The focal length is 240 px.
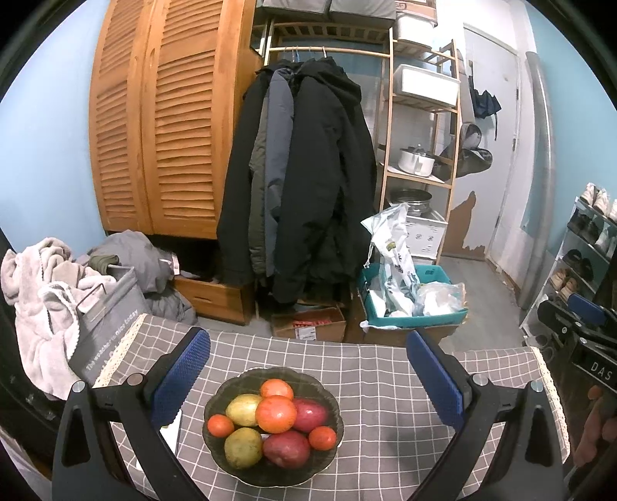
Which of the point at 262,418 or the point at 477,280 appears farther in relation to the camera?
the point at 477,280

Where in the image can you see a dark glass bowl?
(228, 389)

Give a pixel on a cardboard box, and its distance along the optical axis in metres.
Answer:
(308, 328), 0.850 metres

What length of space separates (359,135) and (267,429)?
925mm

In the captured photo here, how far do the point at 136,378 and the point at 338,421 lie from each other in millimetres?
374

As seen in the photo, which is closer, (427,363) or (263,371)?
(427,363)

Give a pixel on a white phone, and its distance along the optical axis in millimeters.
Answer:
[171,433], 295 millimeters

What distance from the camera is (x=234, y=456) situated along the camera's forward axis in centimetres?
25.9

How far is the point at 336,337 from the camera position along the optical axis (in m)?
0.872

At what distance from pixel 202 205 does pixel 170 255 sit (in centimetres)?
35.8

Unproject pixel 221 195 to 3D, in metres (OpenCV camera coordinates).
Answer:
(-0.280, -0.211, 0.719)

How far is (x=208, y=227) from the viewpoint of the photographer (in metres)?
0.783

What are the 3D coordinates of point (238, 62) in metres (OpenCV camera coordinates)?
(-0.206, -0.594, 0.503)

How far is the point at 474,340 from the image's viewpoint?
97.0cm

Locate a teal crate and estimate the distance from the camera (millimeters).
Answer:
[412, 304], 710 millimeters

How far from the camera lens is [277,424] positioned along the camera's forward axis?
290 millimetres

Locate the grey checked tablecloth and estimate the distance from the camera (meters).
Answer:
[378,381], 0.427 meters

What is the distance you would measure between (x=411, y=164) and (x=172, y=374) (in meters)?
0.955

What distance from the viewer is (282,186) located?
2.029 ft

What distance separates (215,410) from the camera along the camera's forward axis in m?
0.340

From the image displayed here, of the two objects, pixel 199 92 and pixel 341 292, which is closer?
pixel 199 92

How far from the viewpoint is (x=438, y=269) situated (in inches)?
33.54

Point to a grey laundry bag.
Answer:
[108, 328]
